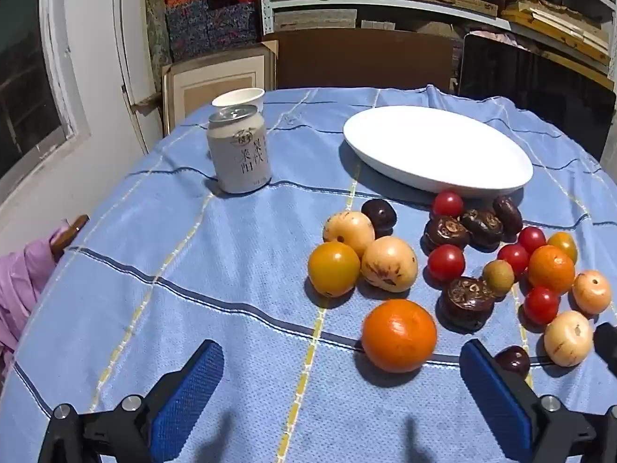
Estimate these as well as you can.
Q: What's the minimum gripper opening that fits around the pale round fruit at (x=390, y=261), in mm? Answer in a sentence.
A: The estimated width of the pale round fruit at (x=390, y=261) is 40 mm.
Q: From where the camera stands, is the small dark fruit at (x=504, y=208) or the white oval plate at (x=429, y=149) closer? Answer in a sentence.
A: When the small dark fruit at (x=504, y=208) and the white oval plate at (x=429, y=149) are compared by distance to the camera, the closer is the small dark fruit.
